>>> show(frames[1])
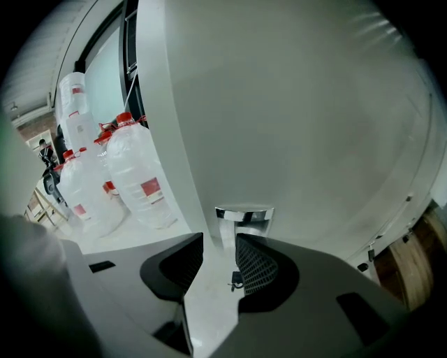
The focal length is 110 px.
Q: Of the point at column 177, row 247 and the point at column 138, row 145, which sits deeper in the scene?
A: The point at column 138, row 145
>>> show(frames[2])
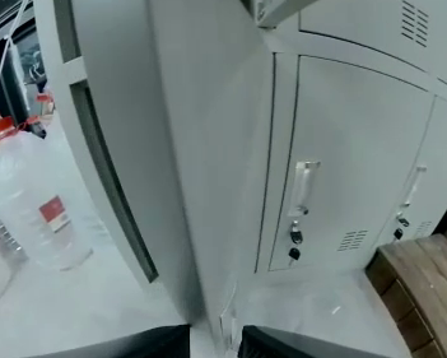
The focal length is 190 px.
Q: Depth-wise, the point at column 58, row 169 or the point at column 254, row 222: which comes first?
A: The point at column 254, row 222
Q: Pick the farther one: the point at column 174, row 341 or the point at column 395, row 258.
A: The point at column 395, row 258
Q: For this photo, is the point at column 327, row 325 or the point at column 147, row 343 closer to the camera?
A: The point at column 147, row 343
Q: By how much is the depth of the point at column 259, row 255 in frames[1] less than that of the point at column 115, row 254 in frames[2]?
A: 46.9 centimetres
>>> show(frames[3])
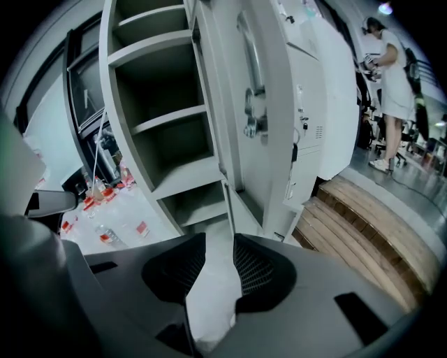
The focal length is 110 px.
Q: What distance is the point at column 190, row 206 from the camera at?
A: 58.6 centimetres
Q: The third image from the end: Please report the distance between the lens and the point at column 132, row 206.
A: 37.2 centimetres
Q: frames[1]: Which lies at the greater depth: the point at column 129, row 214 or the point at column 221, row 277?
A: The point at column 129, row 214
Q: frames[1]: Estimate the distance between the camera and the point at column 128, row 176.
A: 30.6 centimetres
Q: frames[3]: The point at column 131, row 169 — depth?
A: 25.8 centimetres
